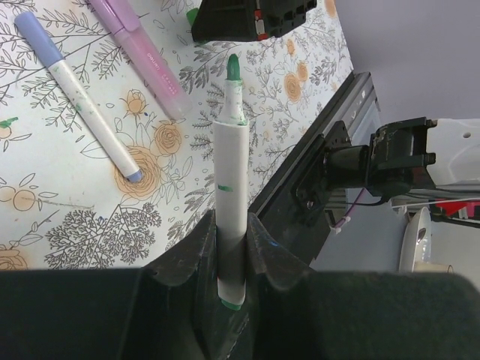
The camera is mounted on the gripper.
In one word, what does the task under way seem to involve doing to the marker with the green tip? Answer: Uncapping
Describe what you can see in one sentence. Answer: Your dark gripper holds a white marker with a green tip above a floral-patterned surface where a purple-pink marker and a white-and-blue marker lie, with other black robot parts nearby.
1 inch: is the thing @ [40, 39] wider than that? Write 1 for yes and 0 for no. Answer: 0
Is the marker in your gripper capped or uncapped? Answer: It is uncapped, with its green tip exposed.
